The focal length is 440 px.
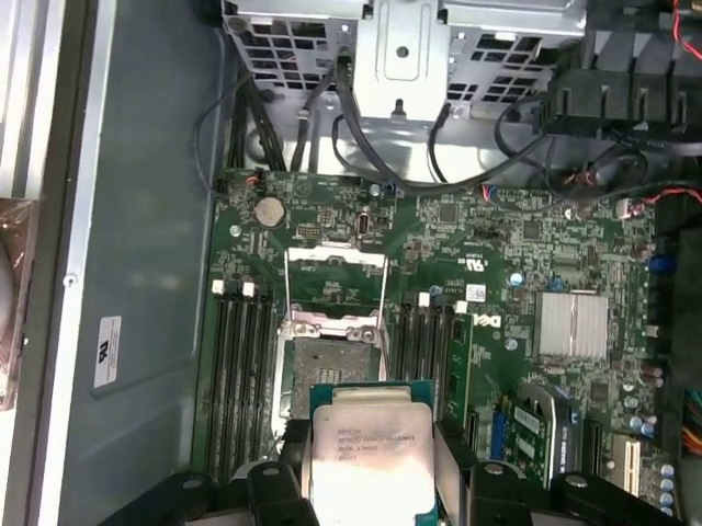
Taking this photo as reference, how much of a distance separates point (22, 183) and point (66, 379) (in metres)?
0.261

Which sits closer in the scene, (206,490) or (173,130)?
(206,490)

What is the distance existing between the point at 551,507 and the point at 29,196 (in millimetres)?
391

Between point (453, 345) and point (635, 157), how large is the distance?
172mm

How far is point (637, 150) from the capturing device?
0.915 feet

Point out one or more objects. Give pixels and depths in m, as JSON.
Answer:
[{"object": "cpu cover", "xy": [335, 254], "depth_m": 0.299}]

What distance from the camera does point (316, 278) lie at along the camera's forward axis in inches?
11.80

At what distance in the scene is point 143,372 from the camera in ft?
0.738

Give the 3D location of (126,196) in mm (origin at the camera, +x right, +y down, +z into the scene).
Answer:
(-99, -32, 193)

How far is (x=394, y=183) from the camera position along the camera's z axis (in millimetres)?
276

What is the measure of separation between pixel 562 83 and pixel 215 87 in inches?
8.51

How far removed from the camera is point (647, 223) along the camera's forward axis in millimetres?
296

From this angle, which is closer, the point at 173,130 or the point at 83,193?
the point at 83,193

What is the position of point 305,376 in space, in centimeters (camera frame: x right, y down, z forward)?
(-2.9, 7.3, 29.2)

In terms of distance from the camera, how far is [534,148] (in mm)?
281

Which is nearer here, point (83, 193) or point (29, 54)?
point (83, 193)

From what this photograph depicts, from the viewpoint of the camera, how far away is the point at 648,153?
11.53 inches

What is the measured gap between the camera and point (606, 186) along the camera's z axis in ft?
0.970
